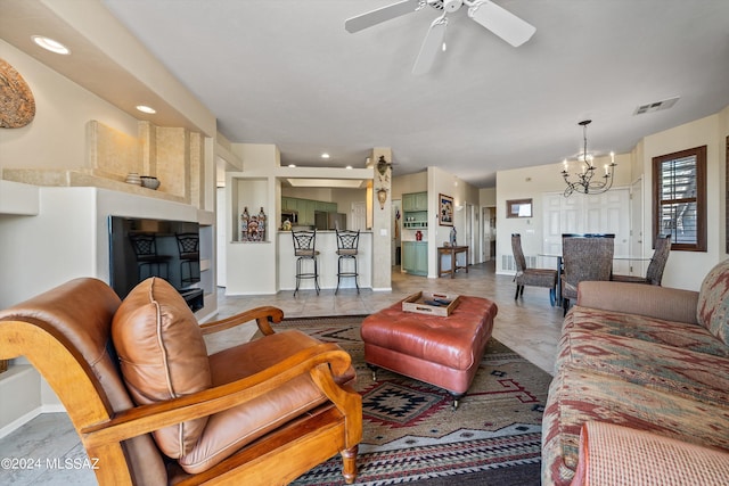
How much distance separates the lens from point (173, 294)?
3.11 ft

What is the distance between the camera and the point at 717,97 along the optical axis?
324cm

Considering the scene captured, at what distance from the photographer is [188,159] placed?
3363 mm

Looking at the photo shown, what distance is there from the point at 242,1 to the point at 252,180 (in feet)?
11.4

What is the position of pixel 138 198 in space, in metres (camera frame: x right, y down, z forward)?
(-1.74, -0.34, 2.14)

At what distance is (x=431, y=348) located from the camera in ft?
5.24

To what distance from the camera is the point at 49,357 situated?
2.06ft

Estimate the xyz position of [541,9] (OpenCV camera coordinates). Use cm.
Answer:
(123, -162, 194)

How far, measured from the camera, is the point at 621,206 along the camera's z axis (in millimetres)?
5727

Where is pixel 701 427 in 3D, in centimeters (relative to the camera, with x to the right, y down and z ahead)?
(94, 51, 78)

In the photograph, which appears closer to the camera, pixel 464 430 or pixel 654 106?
pixel 464 430

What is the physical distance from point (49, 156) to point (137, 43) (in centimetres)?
111

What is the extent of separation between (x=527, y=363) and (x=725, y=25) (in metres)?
2.96

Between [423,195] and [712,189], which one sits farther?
[423,195]

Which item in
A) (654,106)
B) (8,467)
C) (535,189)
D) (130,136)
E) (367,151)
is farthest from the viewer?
(535,189)

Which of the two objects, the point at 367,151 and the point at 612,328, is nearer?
the point at 612,328

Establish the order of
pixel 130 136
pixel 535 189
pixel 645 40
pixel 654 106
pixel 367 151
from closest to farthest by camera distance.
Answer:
pixel 645 40 < pixel 130 136 < pixel 654 106 < pixel 367 151 < pixel 535 189

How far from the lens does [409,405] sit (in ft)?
5.41

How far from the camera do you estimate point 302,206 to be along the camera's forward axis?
24.8 feet

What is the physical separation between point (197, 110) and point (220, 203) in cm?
296

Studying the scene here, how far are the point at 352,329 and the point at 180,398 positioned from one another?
2.25m

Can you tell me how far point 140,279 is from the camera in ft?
7.04

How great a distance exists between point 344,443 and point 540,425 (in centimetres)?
111
